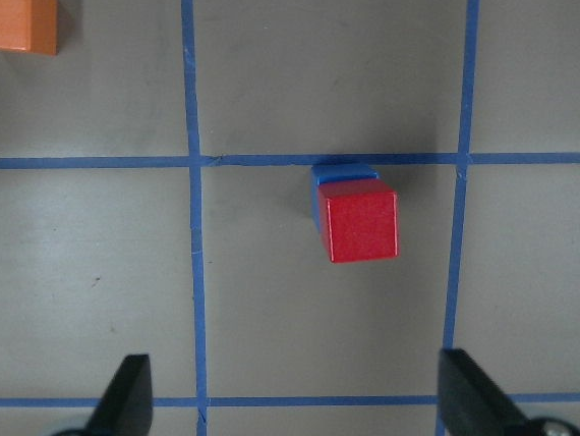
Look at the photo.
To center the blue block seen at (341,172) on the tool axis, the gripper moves 56 millimeters right and 53 millimeters up.
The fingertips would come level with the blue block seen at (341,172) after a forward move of 226 millimeters.
